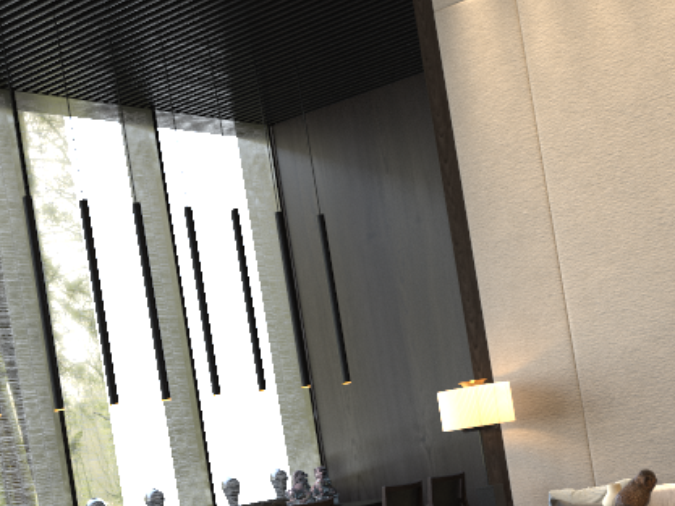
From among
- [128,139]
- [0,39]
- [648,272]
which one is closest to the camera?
[648,272]

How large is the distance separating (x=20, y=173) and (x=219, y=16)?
1.80 m

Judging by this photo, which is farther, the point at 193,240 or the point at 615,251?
the point at 193,240

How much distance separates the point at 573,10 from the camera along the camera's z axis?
7.72 m

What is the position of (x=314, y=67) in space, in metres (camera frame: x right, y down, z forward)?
(-0.19, -1.37, 11.03)

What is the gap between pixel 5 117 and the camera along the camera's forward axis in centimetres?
1004

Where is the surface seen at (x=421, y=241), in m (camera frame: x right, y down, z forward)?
(0.66, -0.08, 11.68)

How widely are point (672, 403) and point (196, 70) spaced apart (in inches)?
180

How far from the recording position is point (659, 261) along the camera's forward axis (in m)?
7.42

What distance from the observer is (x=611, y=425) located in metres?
7.52

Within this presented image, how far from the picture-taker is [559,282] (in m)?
7.72

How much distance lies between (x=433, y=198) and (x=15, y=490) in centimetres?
420

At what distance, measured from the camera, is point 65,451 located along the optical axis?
9.68 m

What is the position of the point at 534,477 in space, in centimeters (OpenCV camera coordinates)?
(105, 120, 775)

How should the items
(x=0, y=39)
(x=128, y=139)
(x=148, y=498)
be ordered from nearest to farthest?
1. (x=0, y=39)
2. (x=148, y=498)
3. (x=128, y=139)

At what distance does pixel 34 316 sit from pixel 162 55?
6.50ft

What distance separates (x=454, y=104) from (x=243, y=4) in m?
1.79

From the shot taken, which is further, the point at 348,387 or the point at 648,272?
the point at 348,387

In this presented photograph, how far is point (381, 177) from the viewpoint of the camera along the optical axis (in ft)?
39.0

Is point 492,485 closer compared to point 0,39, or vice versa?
point 492,485

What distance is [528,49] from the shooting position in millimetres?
7856

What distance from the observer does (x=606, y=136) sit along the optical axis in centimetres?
760

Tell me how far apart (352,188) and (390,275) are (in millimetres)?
813
